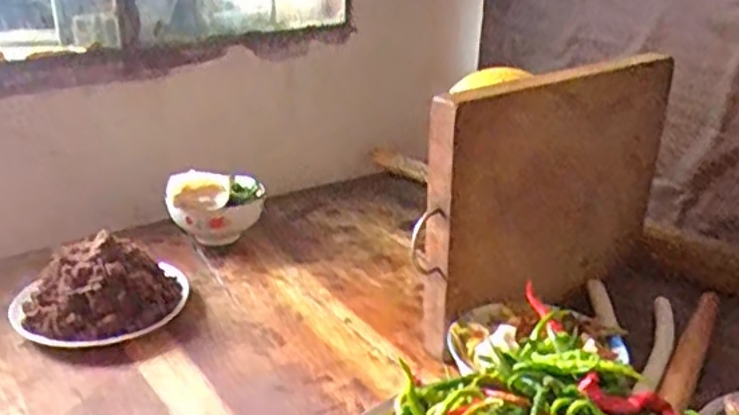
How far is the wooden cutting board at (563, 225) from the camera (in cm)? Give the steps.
Opposite edges: (444, 94), (444, 359)
Actual size ~ 31.2 cm
Size in pixels = 359 - 94 = 265 px
Focal length ~ 750 px
Distance = focal length * actual size / size in pixels = 750 * 31.2 / 265 = 88.3 cm
